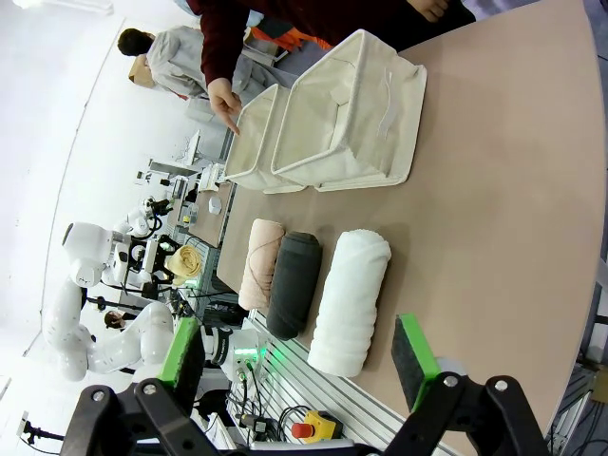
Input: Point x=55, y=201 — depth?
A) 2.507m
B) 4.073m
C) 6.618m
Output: B
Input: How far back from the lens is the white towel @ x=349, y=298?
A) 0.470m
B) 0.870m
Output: A
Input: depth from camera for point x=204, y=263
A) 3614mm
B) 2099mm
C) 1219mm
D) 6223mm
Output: B
